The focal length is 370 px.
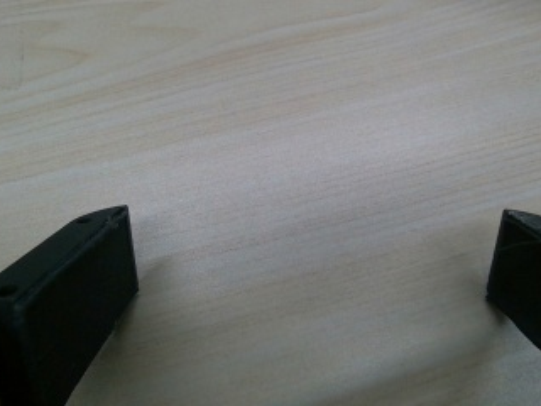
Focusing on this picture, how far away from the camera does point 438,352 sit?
3.52 inches

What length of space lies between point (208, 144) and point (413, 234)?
68 millimetres

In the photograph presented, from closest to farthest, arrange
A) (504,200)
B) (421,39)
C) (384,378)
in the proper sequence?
(384,378) < (504,200) < (421,39)

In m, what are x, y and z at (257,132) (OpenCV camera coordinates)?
(-0.004, -0.023, 0.120)

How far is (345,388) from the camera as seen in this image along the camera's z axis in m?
0.087

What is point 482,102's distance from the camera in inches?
4.95

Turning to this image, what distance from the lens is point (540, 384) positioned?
0.268 ft

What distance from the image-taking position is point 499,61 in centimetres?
13.6

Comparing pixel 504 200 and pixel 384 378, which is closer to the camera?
pixel 384 378

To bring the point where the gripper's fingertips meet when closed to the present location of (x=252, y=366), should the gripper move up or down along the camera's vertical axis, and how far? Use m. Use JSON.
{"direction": "down", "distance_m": 0.032}

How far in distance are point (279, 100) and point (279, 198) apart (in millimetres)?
38

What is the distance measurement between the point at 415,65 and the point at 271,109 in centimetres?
5.7

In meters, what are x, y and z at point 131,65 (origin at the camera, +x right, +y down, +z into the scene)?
(-0.051, -0.051, 0.136)

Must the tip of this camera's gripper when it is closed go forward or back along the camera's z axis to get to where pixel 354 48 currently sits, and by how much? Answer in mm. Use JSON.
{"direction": "forward", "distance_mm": 27}

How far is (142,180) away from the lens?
11.3cm

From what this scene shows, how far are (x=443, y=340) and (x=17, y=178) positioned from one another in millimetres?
132

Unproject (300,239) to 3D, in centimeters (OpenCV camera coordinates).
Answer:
(0.8, 1.0, 10.4)

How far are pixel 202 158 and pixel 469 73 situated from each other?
0.333 feet

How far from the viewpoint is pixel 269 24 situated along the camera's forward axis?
0.481 ft

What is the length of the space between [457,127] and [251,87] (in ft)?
0.234

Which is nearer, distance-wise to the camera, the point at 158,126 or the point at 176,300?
the point at 176,300

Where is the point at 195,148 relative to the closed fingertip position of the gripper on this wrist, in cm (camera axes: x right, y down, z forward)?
(-3.6, -2.5, 0.4)

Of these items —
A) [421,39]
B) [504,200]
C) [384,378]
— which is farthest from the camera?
[421,39]

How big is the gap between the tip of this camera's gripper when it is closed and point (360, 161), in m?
0.026

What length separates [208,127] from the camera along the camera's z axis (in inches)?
4.76

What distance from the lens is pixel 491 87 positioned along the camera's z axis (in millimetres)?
131
